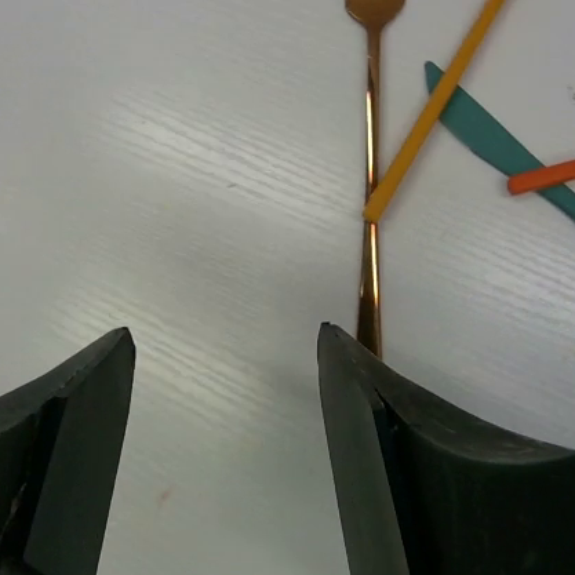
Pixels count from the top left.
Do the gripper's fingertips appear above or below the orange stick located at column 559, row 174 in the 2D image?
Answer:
Below.
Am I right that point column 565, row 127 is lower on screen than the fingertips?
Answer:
No.
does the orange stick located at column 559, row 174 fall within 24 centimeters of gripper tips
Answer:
Yes.
